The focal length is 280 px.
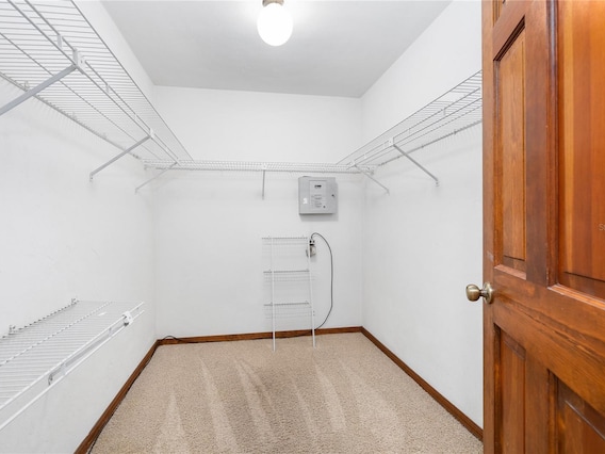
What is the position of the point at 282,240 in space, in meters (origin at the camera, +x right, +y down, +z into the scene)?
(-0.21, 0.14, 2.97)

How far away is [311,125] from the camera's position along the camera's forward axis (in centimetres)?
300

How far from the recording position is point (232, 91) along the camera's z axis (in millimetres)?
2835

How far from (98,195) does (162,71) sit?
1415 mm

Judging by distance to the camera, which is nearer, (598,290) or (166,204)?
(598,290)

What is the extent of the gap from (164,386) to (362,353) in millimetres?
1654

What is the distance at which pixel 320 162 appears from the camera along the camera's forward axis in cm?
302

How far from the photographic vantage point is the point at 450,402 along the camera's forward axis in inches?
71.4

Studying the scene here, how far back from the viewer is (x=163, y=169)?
8.52 ft

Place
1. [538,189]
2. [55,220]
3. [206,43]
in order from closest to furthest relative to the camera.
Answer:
[538,189] → [55,220] → [206,43]

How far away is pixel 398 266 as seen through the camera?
2431 mm

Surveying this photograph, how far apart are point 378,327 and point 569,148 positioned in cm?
245

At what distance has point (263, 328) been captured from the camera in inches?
115

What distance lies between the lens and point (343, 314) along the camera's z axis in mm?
3098

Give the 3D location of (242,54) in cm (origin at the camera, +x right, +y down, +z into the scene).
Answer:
(-48, -137, 224)

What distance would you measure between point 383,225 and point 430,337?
104cm

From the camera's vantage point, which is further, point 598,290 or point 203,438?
point 203,438

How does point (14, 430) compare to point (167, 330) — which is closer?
point (14, 430)

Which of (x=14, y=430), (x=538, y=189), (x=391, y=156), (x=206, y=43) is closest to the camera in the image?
(x=538, y=189)

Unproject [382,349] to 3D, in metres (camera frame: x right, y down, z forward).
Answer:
(0.74, 1.13, 2.63)

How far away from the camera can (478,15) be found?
1545 millimetres

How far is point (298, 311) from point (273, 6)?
8.39ft

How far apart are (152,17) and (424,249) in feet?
7.96
